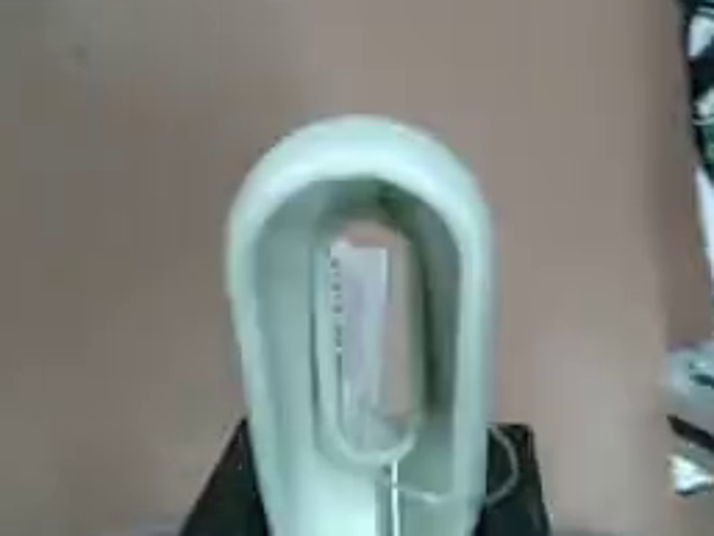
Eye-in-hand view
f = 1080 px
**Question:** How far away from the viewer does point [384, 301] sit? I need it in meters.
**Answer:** 0.208 meters

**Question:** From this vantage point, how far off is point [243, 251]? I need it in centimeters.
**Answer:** 13.5 centimeters

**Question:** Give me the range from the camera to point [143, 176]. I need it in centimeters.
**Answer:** 46.7 centimeters

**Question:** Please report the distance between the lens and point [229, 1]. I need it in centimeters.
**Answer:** 46.5 centimeters

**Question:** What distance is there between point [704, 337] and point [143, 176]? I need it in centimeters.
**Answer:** 30.4 centimeters

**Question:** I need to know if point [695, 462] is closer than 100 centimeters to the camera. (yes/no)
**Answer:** Yes

